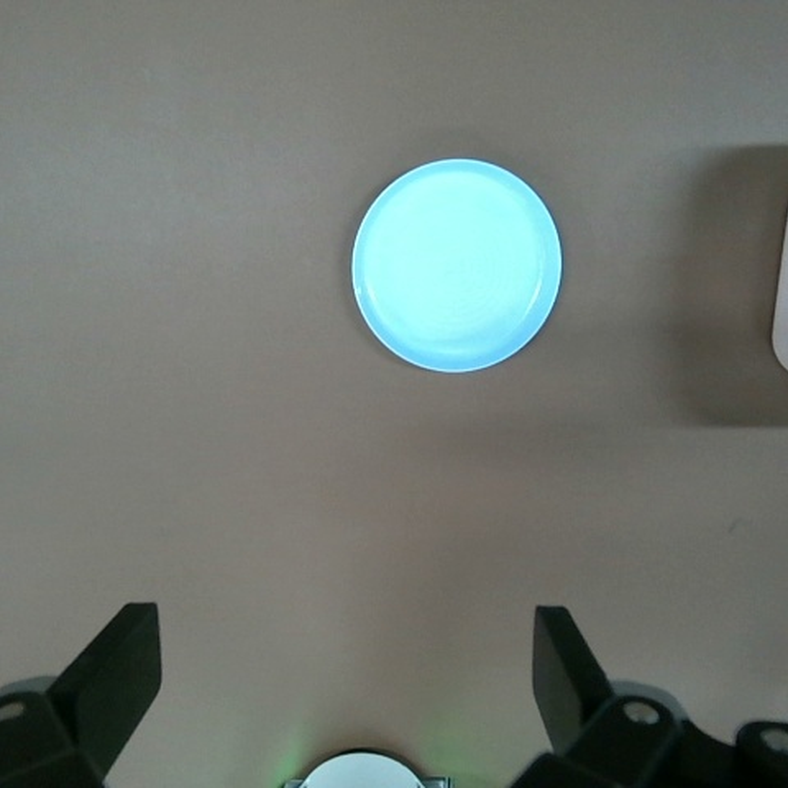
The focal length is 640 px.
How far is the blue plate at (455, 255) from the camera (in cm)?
56.4
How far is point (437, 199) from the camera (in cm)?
56.5
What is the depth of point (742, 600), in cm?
66.1
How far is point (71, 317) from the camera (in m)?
0.593
